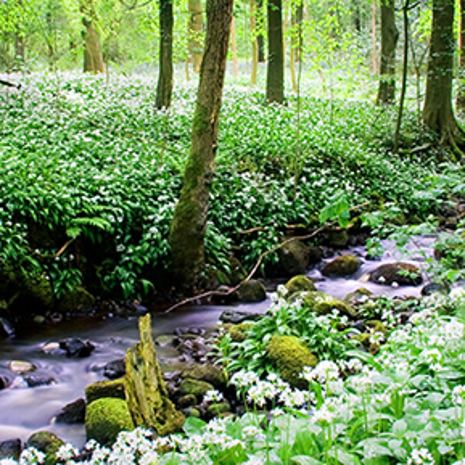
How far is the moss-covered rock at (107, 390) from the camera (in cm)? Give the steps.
Endpoints: (84, 392), (125, 388)
Actual size ≈ 38.8 cm
Size in the image = √((125 - 84)² + (392 - 388)²) = 41 px
Focal length ≈ 660 px
Depth = focal length · actual size / size in the image = 660 · 38.8 / 41 = 624.6 cm
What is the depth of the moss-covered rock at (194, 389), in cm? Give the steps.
Endpoints: (178, 389), (213, 389)
Actual size ≈ 34.1 cm
Size in the image = 213 - 178 = 35 px
Depth = focal length · actual size / size in the image = 660 · 34.1 / 35 = 643.0 cm
